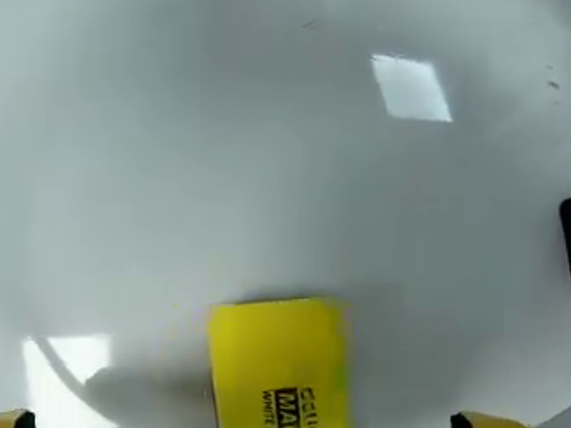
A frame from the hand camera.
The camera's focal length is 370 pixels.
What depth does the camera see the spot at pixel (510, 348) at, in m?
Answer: 0.169
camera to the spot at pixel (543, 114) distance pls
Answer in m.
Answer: 0.226
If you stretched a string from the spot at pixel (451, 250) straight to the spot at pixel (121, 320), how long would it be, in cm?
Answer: 16.1
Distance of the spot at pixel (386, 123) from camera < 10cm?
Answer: No
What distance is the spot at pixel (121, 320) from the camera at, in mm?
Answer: 138
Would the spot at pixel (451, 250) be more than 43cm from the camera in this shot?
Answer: No
